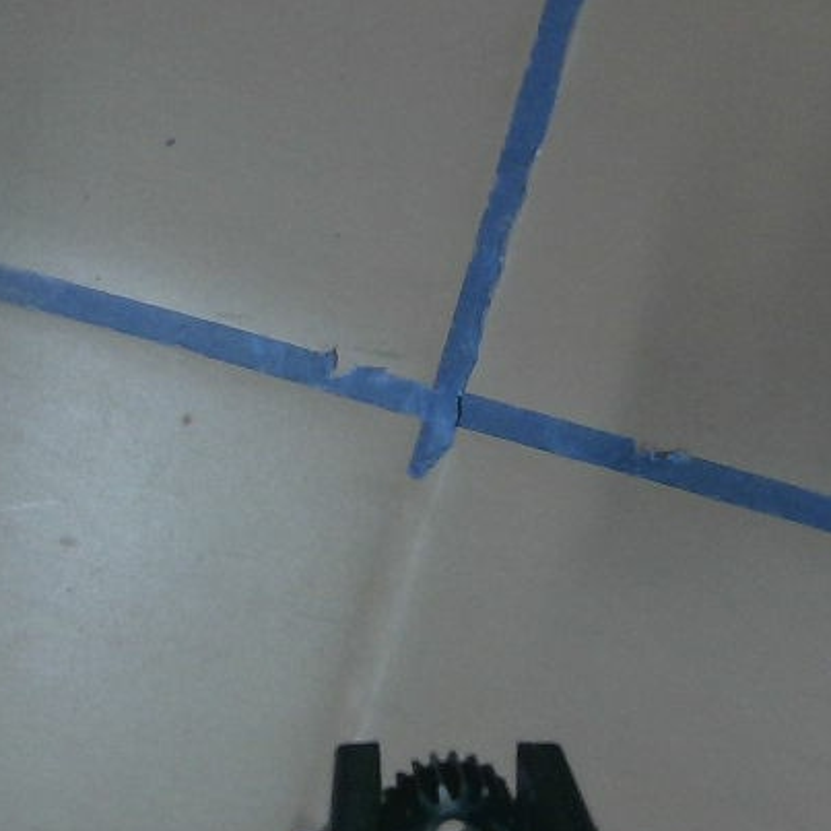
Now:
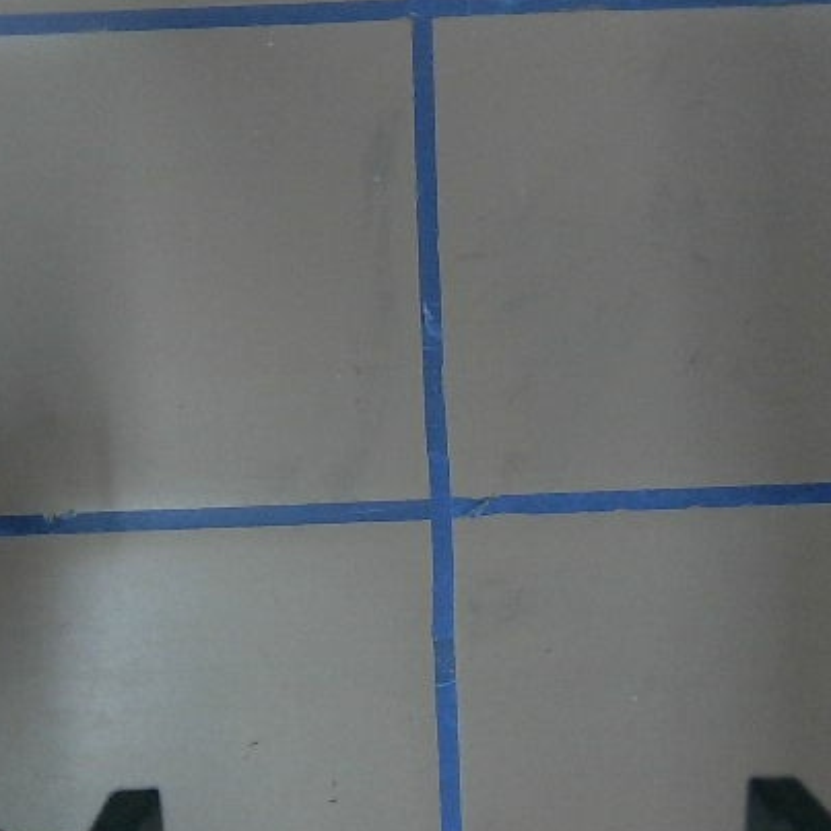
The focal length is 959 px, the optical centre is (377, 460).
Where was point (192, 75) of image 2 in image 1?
out of view
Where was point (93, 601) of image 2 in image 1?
[659, 598]
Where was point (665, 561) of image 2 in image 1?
out of view
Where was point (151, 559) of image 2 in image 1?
[775, 565]
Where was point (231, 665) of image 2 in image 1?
out of view
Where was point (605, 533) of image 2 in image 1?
out of view
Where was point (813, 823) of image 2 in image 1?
on the gripper
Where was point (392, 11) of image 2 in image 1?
out of view
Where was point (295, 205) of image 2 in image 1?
out of view
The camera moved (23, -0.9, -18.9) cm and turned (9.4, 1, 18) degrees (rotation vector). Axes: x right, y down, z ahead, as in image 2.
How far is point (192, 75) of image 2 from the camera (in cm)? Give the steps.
In image 1: out of view, so can't triangulate
Depth ≈ 45.7 cm
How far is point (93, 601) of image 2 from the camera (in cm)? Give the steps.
In image 1: (659, 598)
Lens distortion: small
Without the rotation = (659, 598) rotated by (-9.4, -1, -18) degrees = (704, 665)
Shift in x = 704 - 93 = 611 px
Pixels from centre = 704 - 377 = 327 px
Depth = (focal length * move right - pixels from centre * move ahead) / shift = (959 * 23 - 327 * (-18.9)) / 611 = (22057 - (-6180.3)) / 611 = 28237.3 / 611 = 46.2 cm
